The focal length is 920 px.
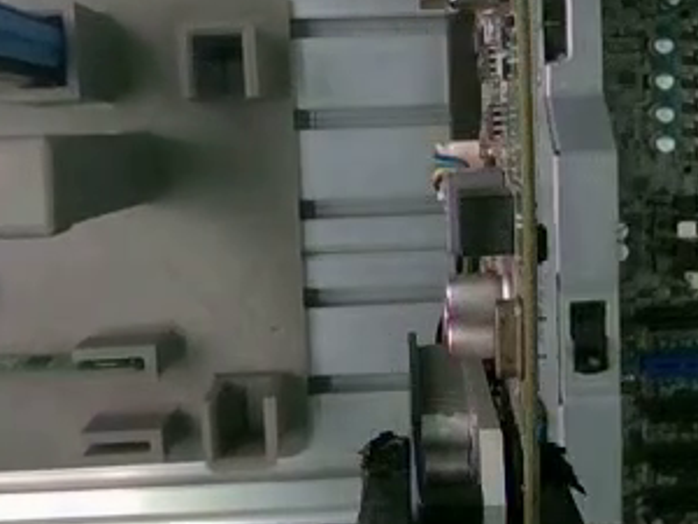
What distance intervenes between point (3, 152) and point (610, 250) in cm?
17.0

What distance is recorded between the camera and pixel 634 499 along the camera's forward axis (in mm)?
402

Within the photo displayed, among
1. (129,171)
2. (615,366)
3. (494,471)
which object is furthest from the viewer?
(129,171)

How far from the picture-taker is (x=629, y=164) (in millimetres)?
381

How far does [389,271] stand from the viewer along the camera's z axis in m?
0.413

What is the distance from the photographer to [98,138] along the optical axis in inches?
12.95

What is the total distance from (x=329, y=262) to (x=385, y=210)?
34 millimetres

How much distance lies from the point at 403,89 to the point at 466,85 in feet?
0.105

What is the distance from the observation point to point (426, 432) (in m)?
0.125

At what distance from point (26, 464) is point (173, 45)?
0.196 meters

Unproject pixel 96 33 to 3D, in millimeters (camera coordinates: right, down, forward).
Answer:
(-103, -94, 379)

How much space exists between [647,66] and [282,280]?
7.20 inches

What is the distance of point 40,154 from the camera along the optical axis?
10.40 inches

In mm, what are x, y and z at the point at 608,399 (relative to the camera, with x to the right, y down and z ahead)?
(70, 37, 244)

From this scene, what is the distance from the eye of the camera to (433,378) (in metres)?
0.136

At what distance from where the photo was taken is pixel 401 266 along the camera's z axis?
41.2 cm

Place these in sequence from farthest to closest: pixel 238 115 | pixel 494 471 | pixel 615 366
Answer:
1. pixel 238 115
2. pixel 615 366
3. pixel 494 471

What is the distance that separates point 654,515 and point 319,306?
0.174 meters

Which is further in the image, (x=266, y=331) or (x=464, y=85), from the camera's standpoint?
(x=266, y=331)

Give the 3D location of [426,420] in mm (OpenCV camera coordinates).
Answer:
(11, 21, 127)

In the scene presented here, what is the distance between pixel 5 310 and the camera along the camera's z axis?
0.415 meters

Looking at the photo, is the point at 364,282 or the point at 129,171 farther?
the point at 364,282

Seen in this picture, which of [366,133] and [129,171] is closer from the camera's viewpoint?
[129,171]
